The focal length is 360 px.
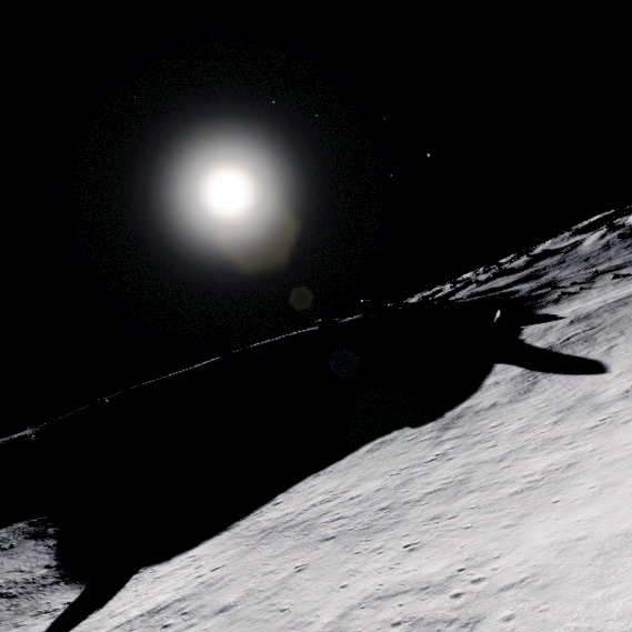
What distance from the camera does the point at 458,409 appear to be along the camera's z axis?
1537 inches

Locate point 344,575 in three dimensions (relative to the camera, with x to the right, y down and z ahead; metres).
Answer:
(1.36, 12.33, 16.36)

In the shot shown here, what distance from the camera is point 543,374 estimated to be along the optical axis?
123ft

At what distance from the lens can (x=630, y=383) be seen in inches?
1008

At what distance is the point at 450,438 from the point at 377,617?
20919 millimetres

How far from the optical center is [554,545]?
12.2 m

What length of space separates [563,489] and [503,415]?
16607 millimetres

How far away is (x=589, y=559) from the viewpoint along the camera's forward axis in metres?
10.7

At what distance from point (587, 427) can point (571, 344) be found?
24024mm

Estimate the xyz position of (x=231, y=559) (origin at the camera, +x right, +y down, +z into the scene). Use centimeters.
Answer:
(-619, 1790, 2552)

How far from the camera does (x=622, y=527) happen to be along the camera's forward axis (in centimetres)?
1143

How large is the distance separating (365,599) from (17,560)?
47.5 metres

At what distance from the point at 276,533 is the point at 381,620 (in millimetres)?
15925

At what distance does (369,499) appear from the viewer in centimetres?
2491

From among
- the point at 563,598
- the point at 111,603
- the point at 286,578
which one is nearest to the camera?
the point at 563,598

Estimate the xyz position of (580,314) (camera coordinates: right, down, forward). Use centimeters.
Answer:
(3832, 3, 5114)

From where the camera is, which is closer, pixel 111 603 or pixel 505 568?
pixel 505 568

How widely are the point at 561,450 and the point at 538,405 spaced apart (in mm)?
10981

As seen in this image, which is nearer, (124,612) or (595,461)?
(595,461)

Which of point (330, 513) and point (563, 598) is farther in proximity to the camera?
point (330, 513)

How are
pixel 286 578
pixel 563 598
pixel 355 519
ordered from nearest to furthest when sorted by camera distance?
pixel 563 598
pixel 286 578
pixel 355 519

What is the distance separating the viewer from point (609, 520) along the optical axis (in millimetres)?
12131

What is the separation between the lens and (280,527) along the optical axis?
2743cm
